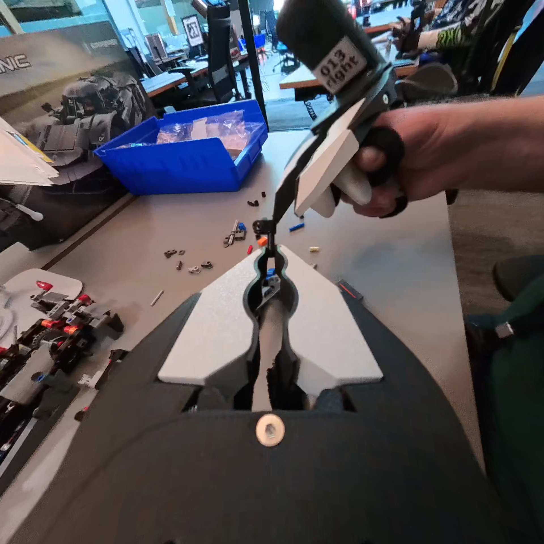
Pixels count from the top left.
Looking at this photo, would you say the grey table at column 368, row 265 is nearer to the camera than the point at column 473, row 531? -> No.
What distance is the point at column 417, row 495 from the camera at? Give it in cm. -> 4.1 centimeters.
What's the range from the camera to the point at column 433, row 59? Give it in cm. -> Depth: 130.2 centimeters.
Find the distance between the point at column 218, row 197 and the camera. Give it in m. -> 0.449 meters from the camera.
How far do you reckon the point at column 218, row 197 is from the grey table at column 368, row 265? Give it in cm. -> 31.4 centimeters
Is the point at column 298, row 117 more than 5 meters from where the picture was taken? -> No.
